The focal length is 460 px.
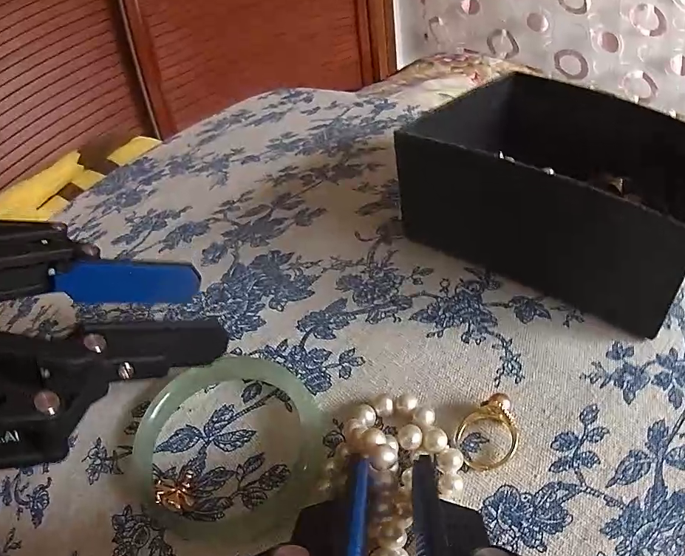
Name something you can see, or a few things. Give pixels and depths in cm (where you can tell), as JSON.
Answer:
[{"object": "gold ring", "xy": [488, 440]}, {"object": "jade bangle", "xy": [226, 446]}, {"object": "black box", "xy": [554, 206], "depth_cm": 15.2}, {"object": "pearl necklace", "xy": [392, 516]}]

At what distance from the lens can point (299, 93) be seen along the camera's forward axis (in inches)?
17.15

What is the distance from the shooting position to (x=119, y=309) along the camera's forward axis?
0.716ft

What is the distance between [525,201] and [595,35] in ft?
6.493

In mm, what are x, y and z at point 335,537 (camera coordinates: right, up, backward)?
(-2, -51, -80)

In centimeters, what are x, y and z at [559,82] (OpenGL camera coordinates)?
(12.3, 12.2, -23.1)

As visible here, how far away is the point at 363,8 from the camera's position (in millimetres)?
1198

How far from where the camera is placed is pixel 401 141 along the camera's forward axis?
0.185m

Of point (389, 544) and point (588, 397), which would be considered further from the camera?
point (588, 397)

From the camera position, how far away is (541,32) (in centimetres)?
168.8

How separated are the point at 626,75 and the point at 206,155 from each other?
6.328ft

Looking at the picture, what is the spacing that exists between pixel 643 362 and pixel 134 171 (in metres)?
0.387

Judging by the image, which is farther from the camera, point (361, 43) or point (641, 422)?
point (361, 43)

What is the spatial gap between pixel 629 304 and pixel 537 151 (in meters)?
0.137

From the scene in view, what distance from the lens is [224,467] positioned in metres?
0.143

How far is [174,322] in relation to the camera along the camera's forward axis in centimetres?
14.4

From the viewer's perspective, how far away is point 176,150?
0.372 meters

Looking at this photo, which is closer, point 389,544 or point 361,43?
point 389,544
